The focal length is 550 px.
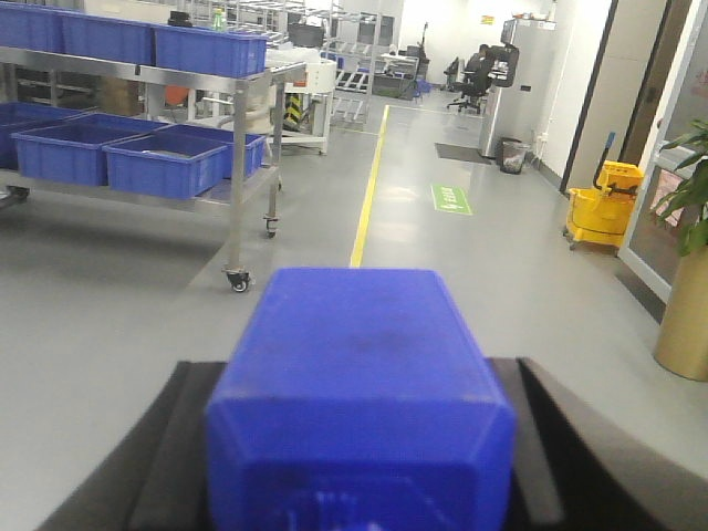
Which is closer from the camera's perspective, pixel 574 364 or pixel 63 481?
pixel 63 481

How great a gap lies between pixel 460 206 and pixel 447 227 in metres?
0.527

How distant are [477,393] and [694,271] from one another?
2337 millimetres

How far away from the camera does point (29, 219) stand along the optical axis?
2.836 m

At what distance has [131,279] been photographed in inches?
90.48

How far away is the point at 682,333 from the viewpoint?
83.17 inches

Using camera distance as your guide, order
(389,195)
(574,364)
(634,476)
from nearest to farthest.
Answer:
(634,476)
(574,364)
(389,195)

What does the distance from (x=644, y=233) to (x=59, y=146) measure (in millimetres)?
2751

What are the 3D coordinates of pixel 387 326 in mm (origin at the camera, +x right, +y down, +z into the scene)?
(6, 14, 94)

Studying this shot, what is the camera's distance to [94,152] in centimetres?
200.1

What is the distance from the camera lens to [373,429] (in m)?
0.070

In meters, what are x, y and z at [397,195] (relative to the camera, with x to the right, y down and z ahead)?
(0.332, -0.361, 3.950)

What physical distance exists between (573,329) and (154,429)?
8.394 feet

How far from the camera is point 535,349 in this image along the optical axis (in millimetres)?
2210

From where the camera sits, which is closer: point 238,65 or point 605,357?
point 238,65

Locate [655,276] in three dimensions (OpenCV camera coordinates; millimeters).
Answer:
(1484, 152, 2698)

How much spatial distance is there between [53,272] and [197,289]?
0.603 metres

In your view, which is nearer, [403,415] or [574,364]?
[403,415]

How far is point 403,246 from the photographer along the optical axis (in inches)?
120.32

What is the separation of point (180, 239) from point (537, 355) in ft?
5.765

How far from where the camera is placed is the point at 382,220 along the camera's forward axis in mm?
3402

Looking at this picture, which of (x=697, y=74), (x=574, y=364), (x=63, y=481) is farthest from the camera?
(x=697, y=74)

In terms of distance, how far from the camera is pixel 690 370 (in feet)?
6.927
